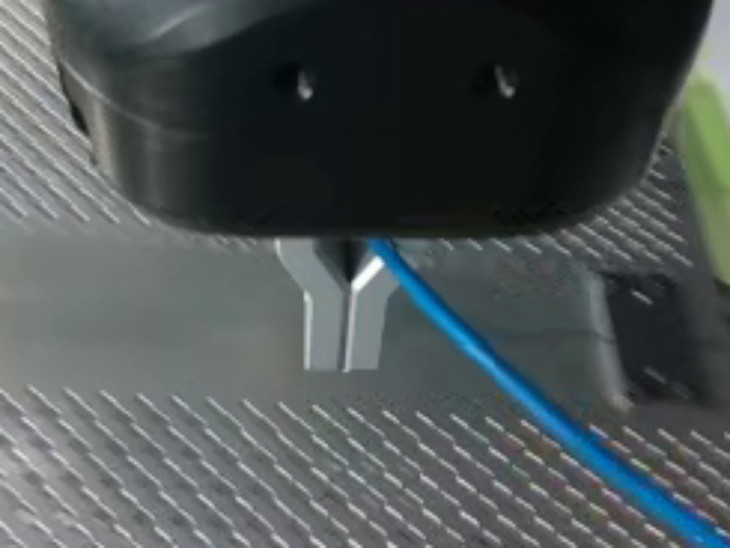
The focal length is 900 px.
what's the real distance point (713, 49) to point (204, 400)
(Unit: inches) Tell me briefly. 21.6 inches or so.
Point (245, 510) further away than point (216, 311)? nope
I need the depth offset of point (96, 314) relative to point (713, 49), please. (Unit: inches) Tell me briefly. -10.7 inches, approximately.
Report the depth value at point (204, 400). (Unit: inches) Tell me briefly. Point (204, 400) sits about 19.8 inches away.
